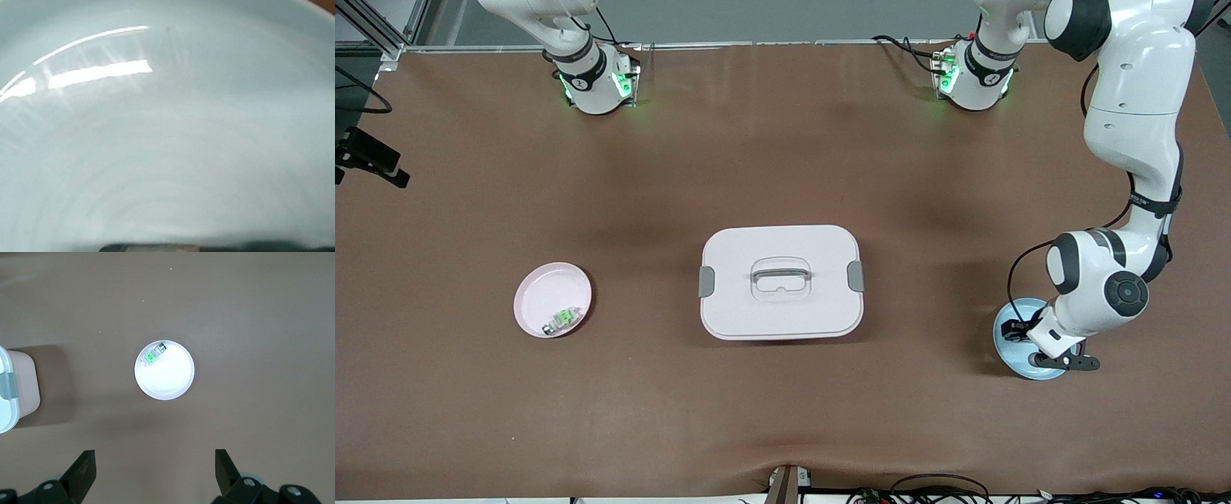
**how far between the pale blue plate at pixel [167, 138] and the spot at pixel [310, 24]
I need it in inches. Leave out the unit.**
2.1

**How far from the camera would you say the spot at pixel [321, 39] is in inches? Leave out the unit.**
4.8

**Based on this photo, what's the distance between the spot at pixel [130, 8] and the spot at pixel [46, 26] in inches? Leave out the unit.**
1.0

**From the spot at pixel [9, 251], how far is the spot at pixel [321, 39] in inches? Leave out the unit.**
4.6

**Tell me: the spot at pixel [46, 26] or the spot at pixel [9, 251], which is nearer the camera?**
spot at pixel [46, 26]

